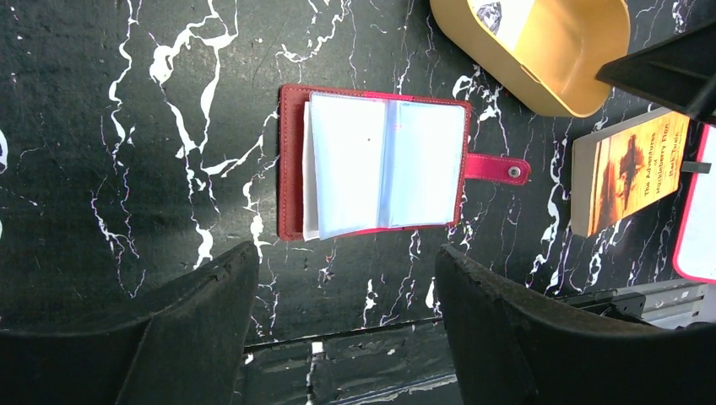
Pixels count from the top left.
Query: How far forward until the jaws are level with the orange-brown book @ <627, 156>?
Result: 20.5 cm
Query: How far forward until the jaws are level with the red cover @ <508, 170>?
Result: 13.2 cm
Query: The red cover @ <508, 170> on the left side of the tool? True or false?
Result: false
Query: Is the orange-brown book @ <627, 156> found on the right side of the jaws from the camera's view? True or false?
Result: true
